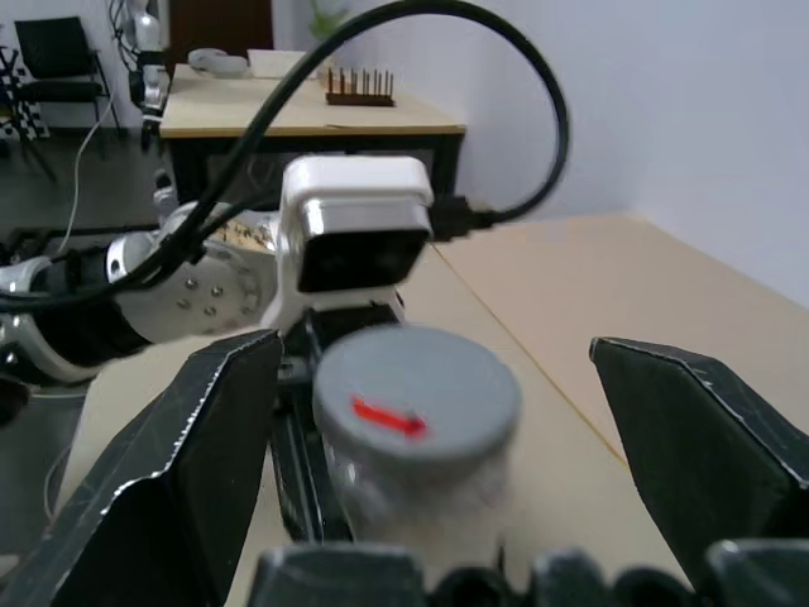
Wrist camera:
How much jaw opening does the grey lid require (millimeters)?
Around 45 mm.

